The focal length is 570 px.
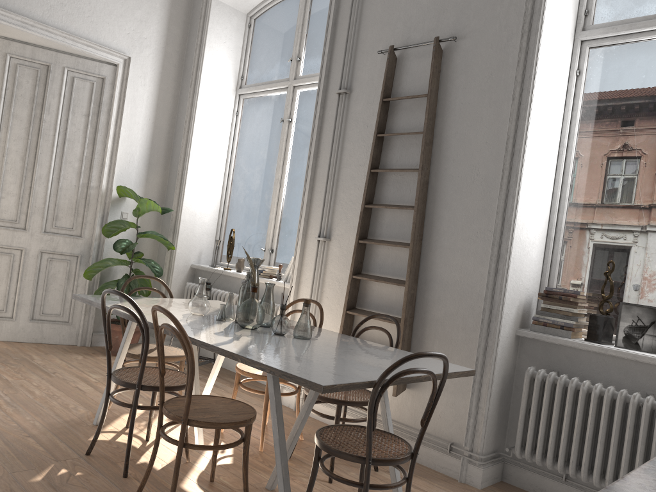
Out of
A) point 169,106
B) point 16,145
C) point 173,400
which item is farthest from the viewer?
point 169,106

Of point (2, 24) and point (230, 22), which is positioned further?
point (230, 22)

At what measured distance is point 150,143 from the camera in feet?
19.6

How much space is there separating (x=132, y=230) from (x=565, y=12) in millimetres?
4428

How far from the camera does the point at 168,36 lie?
5.99m

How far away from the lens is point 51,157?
5.46 m

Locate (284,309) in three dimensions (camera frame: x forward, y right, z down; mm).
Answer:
(3059, -236, 313)

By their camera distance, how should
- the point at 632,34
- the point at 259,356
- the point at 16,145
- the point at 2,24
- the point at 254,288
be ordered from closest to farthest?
the point at 259,356
the point at 254,288
the point at 632,34
the point at 2,24
the point at 16,145

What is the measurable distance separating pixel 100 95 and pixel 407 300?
12.6ft

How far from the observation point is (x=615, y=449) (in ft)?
9.74

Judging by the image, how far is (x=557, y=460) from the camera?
325 centimetres

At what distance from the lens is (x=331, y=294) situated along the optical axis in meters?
4.34

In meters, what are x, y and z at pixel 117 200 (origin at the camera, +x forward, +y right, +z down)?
(5.77, -2.14, -0.51)

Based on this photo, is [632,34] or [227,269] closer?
[632,34]

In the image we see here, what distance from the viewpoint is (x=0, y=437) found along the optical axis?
3.11 metres

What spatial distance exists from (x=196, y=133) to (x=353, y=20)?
2235mm

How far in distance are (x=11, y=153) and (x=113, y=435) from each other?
3293 millimetres

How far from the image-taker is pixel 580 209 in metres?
3.62

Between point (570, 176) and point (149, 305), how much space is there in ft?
9.16

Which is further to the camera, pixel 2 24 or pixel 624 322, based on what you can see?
pixel 2 24

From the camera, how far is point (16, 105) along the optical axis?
210 inches

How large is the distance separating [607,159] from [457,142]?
926mm

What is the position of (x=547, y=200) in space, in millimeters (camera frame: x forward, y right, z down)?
(3662, 1414, -327)
